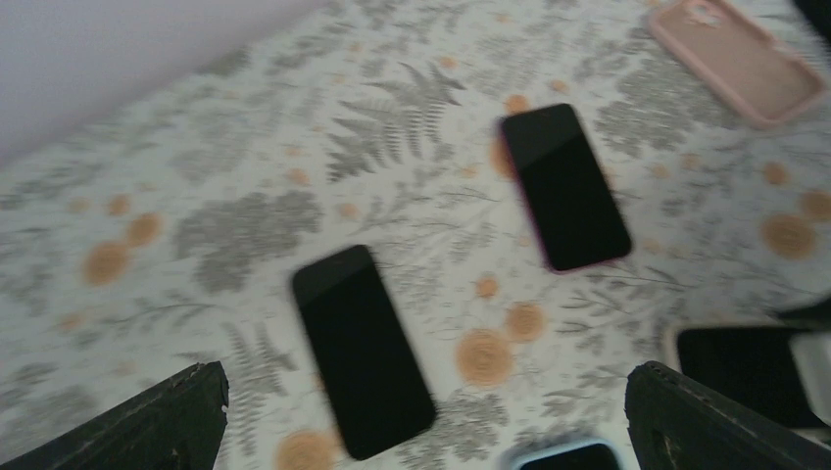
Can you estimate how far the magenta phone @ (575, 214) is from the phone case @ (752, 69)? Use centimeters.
22.8
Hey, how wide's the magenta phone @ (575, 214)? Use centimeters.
6.8
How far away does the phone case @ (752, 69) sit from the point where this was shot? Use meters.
0.383
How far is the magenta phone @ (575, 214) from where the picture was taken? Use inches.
13.4
